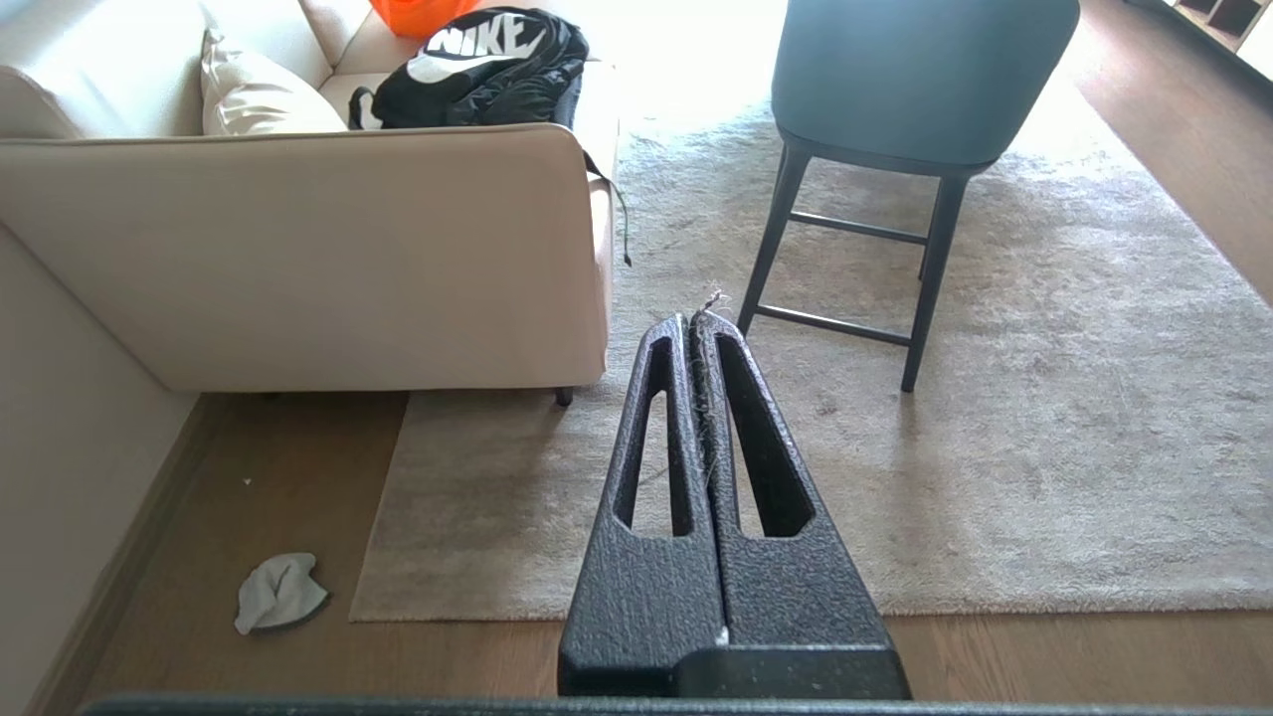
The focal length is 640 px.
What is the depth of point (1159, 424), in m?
1.294
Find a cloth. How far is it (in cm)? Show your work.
Position in the image: (280, 593)
Edges: (264, 562), (287, 626)
Apparent size = sqrt((287 - 264)^2 + (626 - 562)^2) = 68 px
Real size ≈ 11.7 cm
Distance from the camera = focal length * real size / apparent size = 640 * 11.7 / 68 = 110.1 cm
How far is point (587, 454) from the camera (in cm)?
127.4
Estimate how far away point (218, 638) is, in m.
1.079
